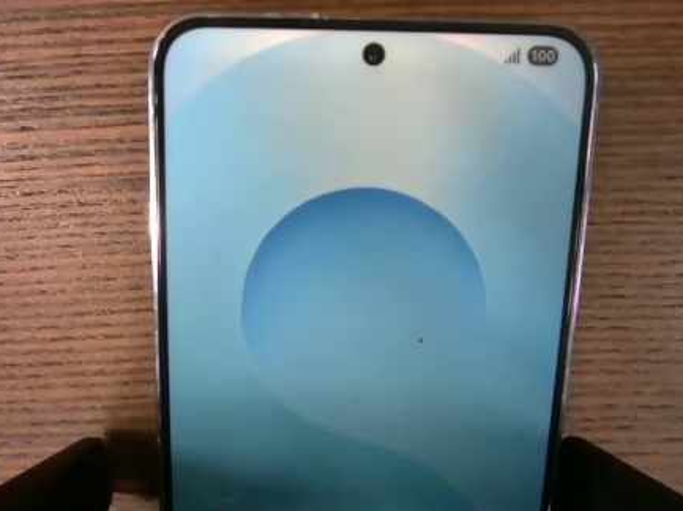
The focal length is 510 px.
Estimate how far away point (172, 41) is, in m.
0.079
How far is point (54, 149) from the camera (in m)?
0.092
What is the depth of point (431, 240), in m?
0.084
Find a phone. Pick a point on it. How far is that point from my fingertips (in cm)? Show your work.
Where the fingertips would meet: at (330, 466), depth ~ 9.5 cm
Phone: at (371, 144), depth ~ 8.2 cm
Forward = object depth - fingertip depth = 8.2 - 9.5 = -1.3 cm
Right of the fingertips ~ 0.7 cm
Down from the fingertips ~ -5.6 cm
Total distance = sqrt(forward**2 + right**2 + down**2) = sqrt((-1.3)**2 + 0.7**2 + (-5.6)**2) = 5.8 cm
